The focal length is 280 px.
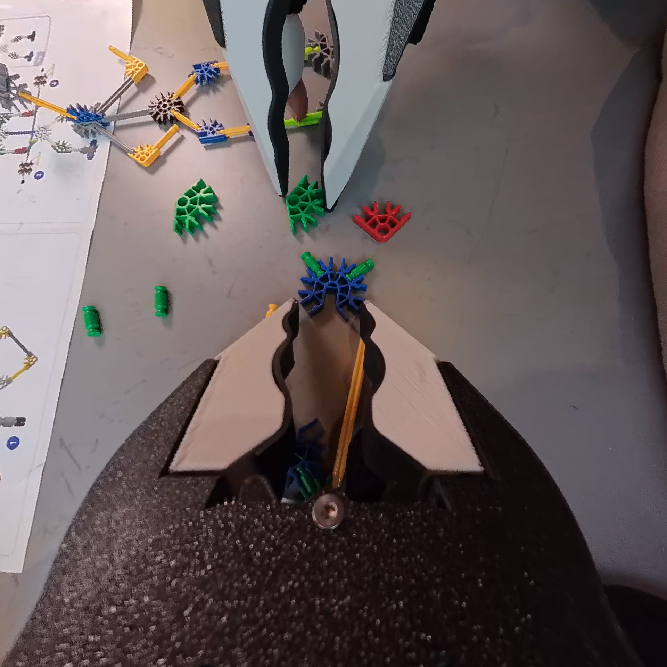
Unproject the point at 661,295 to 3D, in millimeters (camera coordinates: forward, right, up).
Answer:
(139, 163, 19)

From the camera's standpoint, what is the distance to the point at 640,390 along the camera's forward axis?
0.461 ft

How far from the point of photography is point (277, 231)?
0.170m

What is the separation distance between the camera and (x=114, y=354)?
0.159 meters

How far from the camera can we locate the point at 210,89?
0.195 meters

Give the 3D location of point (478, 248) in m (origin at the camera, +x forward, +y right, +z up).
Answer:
(0.161, 0.083, 0.049)

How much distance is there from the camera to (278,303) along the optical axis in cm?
16.1

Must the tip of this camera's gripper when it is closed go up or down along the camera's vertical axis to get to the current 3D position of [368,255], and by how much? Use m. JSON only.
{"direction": "up", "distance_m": 0.031}

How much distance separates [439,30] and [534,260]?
17.7 centimetres

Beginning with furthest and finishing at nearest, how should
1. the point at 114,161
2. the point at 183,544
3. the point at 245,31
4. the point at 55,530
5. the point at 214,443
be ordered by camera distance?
the point at 114,161 > the point at 55,530 > the point at 245,31 > the point at 214,443 > the point at 183,544

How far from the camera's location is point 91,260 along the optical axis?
0.172 meters

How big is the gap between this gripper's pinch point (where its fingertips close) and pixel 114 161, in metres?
0.180

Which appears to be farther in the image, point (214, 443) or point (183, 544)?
point (214, 443)

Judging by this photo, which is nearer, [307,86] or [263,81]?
[263,81]

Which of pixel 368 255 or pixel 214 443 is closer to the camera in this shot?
pixel 214 443

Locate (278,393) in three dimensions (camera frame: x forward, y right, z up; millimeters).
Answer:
(82, -16, -18)

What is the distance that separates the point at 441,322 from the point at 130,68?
0.272 metres

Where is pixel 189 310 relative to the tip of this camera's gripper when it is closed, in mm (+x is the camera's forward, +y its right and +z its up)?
(10, -84, -1)

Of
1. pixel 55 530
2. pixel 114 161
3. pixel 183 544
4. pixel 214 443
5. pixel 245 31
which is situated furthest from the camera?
pixel 114 161

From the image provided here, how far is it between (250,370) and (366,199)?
5.22 inches

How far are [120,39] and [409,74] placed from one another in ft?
0.705

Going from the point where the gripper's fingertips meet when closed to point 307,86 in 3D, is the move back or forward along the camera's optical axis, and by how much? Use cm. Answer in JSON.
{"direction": "forward", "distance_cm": 3.8}

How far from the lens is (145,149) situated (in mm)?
181

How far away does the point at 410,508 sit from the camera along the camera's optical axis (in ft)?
0.173

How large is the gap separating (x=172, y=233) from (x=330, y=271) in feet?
0.339

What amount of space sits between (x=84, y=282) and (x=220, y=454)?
17.2cm

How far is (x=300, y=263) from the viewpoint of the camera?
0.165 m
